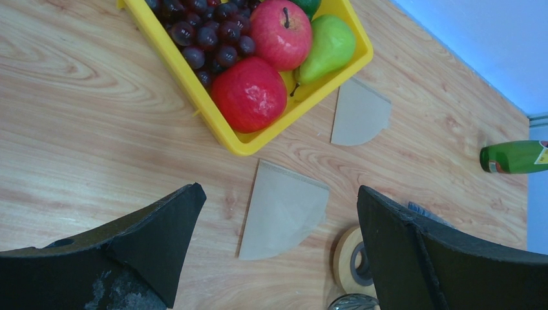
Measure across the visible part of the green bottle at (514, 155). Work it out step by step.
True size ≈ 6.4 cm
Endpoints: (514, 141), (514, 173)
Apparent size = 173 − 141 = 32 px
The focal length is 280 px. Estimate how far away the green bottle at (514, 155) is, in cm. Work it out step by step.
Distance = focal length × true size / apparent size = 280 × 6.4 / 32 = 56.0 cm
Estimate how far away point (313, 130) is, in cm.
38.8
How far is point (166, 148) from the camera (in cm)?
29.0
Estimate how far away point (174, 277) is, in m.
0.12
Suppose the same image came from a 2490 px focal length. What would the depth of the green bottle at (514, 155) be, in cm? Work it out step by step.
Distance = focal length × true size / apparent size = 2490 × 6.4 / 32 = 498.0 cm
